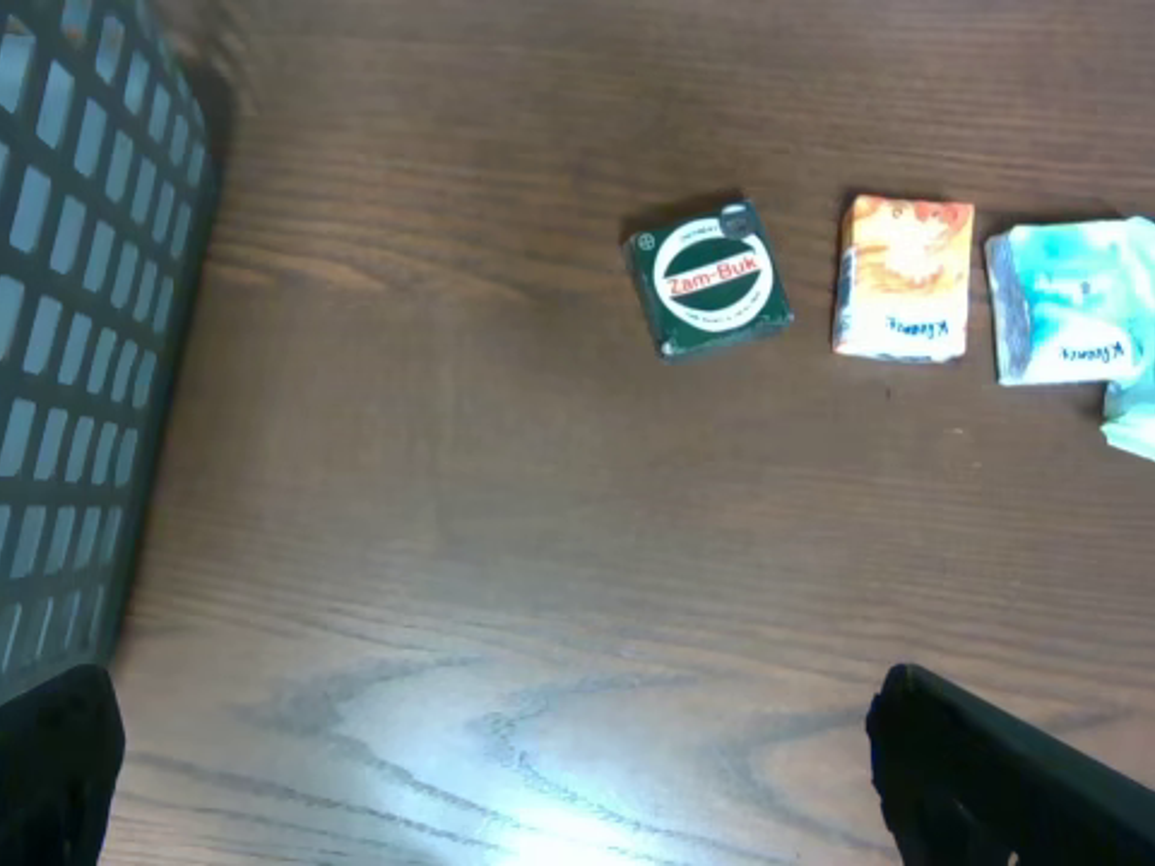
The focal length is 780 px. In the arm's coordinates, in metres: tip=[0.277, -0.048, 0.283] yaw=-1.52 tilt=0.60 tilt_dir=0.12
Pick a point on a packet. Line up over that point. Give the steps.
Packet: at (901, 313)
Spot straight below the gripper: (510, 591)
Gap right in the picture ≈ 0.181 m
Gap up in the picture ≈ 0.131 m
Picture right, in the arm's axes = (cos(yaw), sin(yaw)) = (cos(-1.52), sin(-1.52)) = (0.051, -0.999)
Picture up, in the arm's axes = (-sin(yaw), cos(yaw)) = (0.999, 0.051)
Move = gap right · picture right + gap up · picture up = 0.181 · (0.051, -0.999) + 0.131 · (0.999, 0.051) = (0.140, -0.174) m
Goal = tip + move = (0.277, -0.048) + (0.140, -0.174) = (0.417, -0.222) m
Distance to move = √(0.140² + (-0.174)²) = 0.223 m
Lined up to begin with (within 0.02 m)? 0.223 ≥ 0.02, so no
